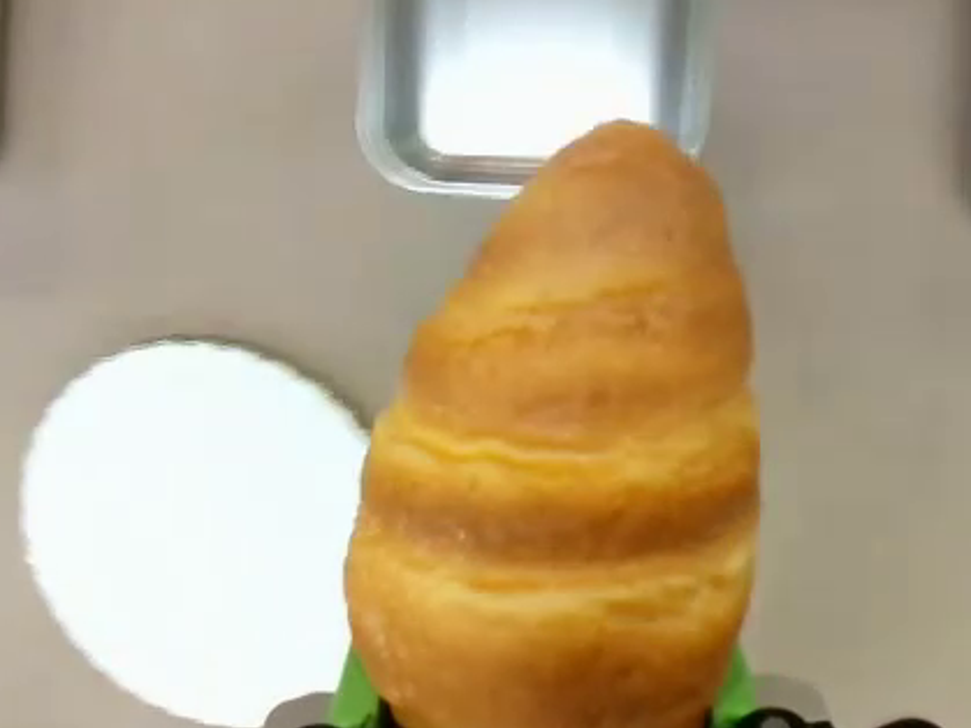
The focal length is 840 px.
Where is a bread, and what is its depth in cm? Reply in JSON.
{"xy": [559, 506], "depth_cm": 9.9}
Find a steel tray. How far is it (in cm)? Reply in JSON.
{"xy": [536, 8], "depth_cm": 34.3}
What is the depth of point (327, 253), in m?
0.38
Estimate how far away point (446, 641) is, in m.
0.10
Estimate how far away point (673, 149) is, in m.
0.10
